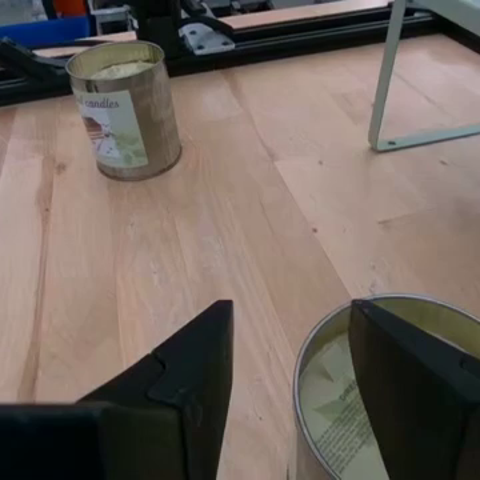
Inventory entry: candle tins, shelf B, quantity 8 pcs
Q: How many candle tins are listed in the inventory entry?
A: The entry lists 8 pcs of candle tins.
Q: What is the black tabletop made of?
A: The tabletop is light brown wood, not black.
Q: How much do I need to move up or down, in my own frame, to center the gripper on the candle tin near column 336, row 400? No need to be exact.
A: Down: 4 centimeters.
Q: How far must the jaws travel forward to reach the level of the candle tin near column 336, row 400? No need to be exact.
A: ~2 centimeters.
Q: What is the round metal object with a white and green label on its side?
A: It is a tin can with a label that mentions candles.
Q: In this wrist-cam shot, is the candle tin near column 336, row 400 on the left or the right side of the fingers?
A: Right.
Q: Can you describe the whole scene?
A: A wooden work surface holds two round metal tins, one toward the back left and one at the lower right between black gripper fingers. A pale metal frame stands at the upper right, and black rails run along the back.
